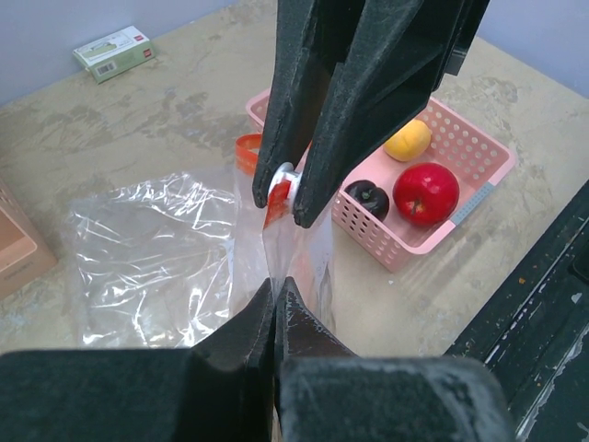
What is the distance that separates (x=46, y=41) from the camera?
21.70 inches

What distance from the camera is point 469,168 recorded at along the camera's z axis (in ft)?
1.63

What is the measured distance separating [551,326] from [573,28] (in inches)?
20.91

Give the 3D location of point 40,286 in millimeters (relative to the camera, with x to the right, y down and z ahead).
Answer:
(-307, 74, 419)

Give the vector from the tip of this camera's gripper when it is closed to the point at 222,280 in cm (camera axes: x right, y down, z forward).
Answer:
(-8.5, 4.3, 28.4)

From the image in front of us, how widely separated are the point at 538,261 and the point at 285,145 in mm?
483

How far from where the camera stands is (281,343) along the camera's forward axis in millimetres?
82

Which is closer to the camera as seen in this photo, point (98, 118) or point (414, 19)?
point (414, 19)

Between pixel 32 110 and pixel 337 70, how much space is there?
0.64 meters

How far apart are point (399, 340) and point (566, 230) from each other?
0.966 feet

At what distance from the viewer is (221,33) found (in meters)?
0.67

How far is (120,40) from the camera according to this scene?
59.5cm

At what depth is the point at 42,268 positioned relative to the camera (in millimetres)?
421

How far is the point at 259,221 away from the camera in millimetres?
475

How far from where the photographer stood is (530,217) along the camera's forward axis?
49.8 centimetres

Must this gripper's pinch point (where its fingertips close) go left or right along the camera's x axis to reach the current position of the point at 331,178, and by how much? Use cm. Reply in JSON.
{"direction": "right", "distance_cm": 1.8}

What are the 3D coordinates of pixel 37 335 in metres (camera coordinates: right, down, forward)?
(-0.291, 0.124, 0.392)

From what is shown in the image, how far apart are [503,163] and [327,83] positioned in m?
0.41

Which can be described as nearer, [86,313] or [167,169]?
[86,313]

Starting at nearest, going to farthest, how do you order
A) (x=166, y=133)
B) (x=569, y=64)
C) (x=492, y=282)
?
(x=492, y=282), (x=166, y=133), (x=569, y=64)

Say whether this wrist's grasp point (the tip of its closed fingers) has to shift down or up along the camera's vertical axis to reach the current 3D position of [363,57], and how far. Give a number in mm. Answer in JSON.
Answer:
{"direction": "up", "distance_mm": 70}

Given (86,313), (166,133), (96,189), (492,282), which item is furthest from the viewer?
(166,133)

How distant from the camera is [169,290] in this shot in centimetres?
42.3

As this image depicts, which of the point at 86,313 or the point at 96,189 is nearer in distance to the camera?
the point at 86,313

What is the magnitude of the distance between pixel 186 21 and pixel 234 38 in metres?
0.10

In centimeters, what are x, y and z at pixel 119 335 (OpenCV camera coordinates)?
(-20.0, 12.4, 39.5)

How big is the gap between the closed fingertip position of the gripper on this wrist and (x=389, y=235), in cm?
25.6
